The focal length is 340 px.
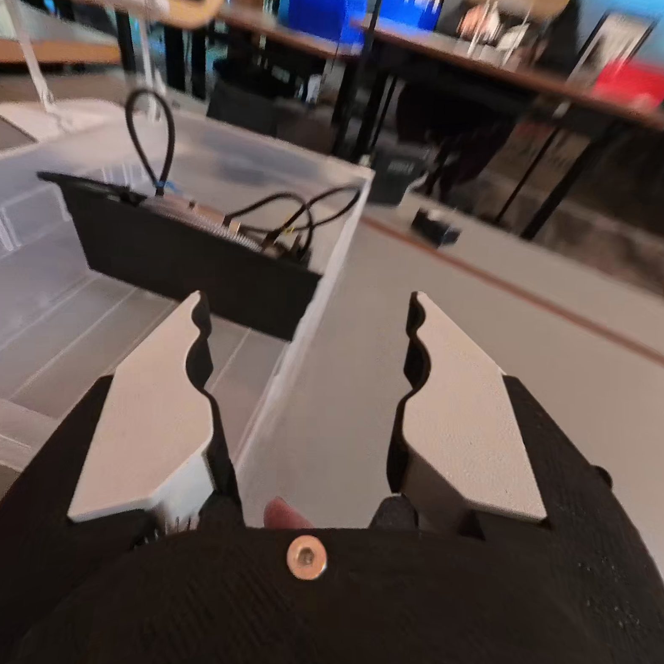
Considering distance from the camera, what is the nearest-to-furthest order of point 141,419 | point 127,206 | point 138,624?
point 138,624 < point 141,419 < point 127,206

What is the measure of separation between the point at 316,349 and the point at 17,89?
0.655 m

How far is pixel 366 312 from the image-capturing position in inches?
13.40

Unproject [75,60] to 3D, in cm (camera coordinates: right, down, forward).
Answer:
(-49.2, -51.9, 59.8)

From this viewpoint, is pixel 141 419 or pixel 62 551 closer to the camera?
pixel 62 551

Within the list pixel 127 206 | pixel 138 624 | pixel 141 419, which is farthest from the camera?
pixel 127 206

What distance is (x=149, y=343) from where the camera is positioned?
3.84 inches

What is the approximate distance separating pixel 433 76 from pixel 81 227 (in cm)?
159.0

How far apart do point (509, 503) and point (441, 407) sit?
0.076 ft

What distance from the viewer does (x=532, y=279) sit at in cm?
48.2

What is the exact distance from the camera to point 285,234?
34.1cm

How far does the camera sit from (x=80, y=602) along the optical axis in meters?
0.045

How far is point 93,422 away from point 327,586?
0.060 meters

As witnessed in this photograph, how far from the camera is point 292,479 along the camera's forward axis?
21.0 cm

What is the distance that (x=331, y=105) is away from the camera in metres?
3.459

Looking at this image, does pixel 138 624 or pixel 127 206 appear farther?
pixel 127 206

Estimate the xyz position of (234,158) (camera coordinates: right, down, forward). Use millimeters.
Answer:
(-107, -187, 353)

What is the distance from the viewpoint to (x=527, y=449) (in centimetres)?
7.4

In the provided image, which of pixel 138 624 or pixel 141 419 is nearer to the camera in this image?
pixel 138 624

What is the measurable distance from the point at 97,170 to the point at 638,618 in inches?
14.28

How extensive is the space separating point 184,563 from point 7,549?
0.031 metres

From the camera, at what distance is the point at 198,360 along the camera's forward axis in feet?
0.319

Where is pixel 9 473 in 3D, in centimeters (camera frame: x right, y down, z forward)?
(-16.9, 7.3, 16.9)
